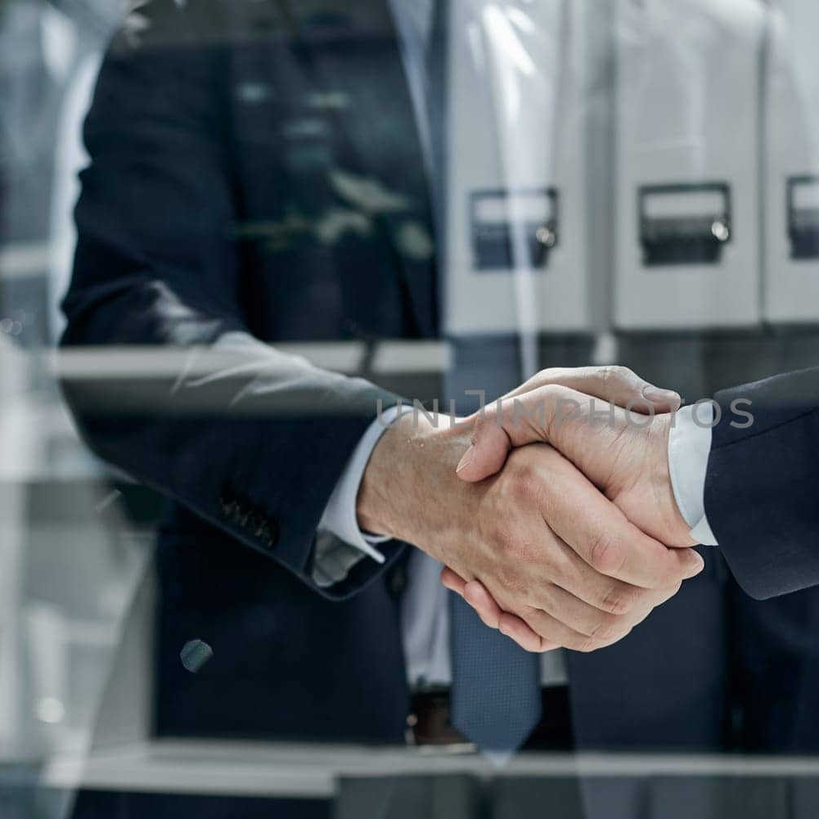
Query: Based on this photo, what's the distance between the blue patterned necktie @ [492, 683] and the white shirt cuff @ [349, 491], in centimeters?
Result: It comes to 15.7 cm.
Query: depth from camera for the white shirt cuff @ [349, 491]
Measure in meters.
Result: It's 0.830 m away.
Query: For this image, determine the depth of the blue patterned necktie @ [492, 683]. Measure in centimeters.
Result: Close to 86.1 cm.
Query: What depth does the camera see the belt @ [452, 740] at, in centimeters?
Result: The camera is 89.9 cm from the belt @ [452, 740].
